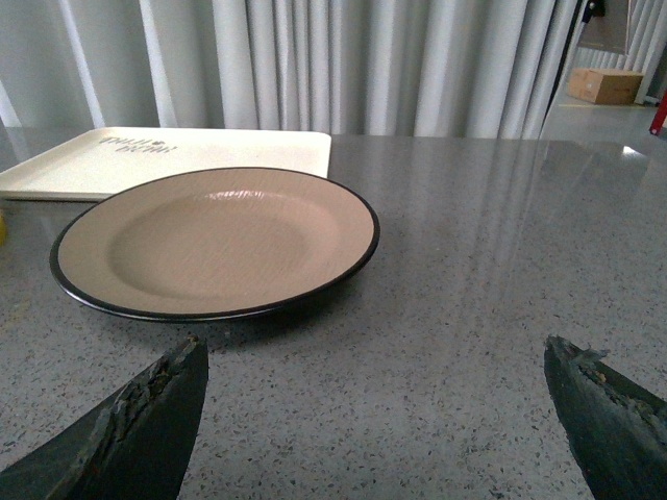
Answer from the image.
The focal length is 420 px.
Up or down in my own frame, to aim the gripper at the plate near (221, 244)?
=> Down.
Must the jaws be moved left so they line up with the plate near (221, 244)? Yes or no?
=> Yes.
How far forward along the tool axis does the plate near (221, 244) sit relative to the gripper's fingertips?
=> 0.218 m.
